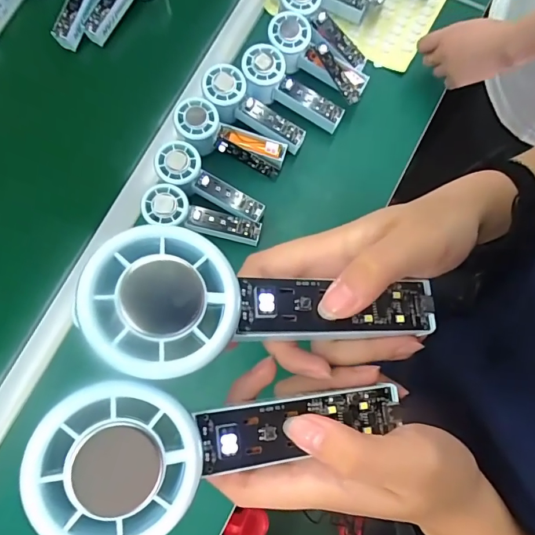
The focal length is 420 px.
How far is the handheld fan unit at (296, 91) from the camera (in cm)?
58.9
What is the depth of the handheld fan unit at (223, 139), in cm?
57.0
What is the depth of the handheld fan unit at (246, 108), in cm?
58.4
